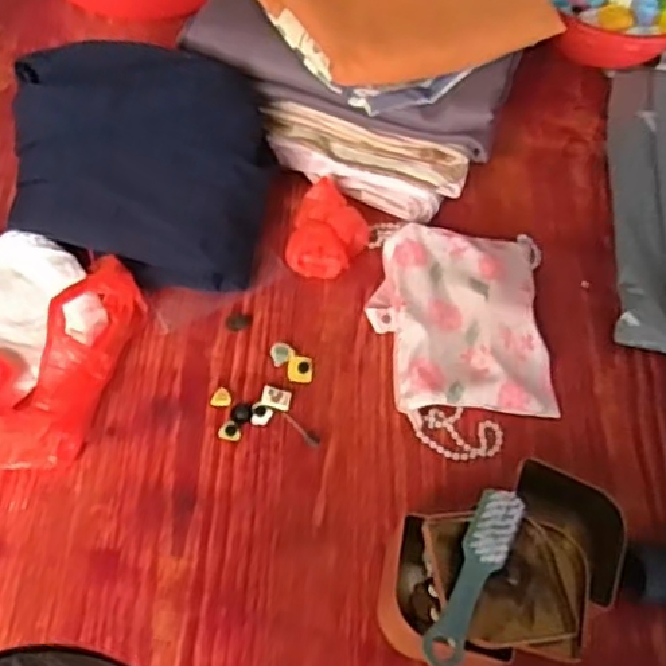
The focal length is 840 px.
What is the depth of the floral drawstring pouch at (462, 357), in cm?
81.9
